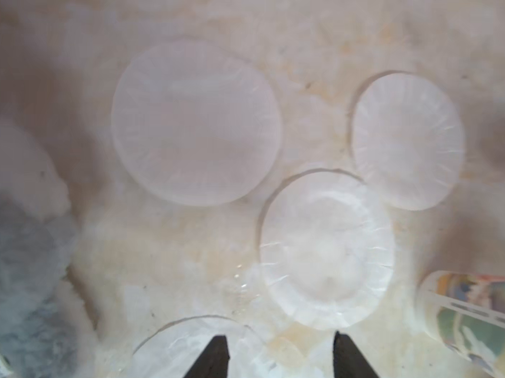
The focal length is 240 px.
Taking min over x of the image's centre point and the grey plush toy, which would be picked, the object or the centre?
the object
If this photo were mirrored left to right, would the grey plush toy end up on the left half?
no
